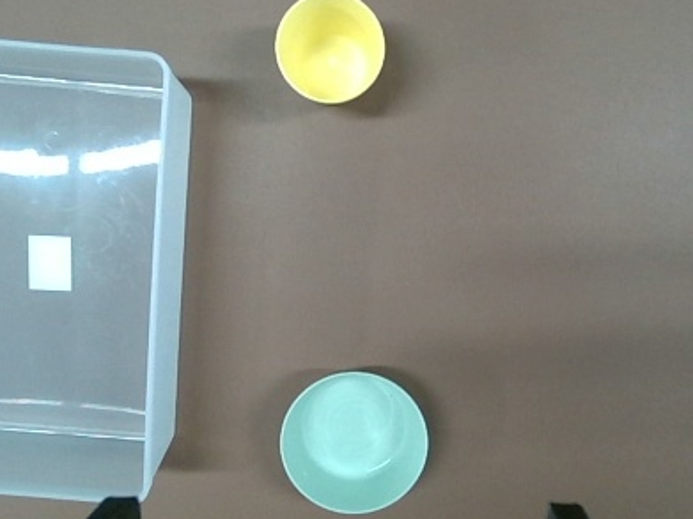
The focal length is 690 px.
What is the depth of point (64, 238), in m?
0.571
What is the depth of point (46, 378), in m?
0.584
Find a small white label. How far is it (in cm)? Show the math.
Location: (50, 252)
Opposite edges: (50, 236), (50, 289)
Apparent size = 289 - 236 = 53 px
Actual size ≈ 4.5 cm
Depth = focal length * actual size / apparent size = 690 * 4.5 / 53 = 58.6 cm
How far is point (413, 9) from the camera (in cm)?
56.1
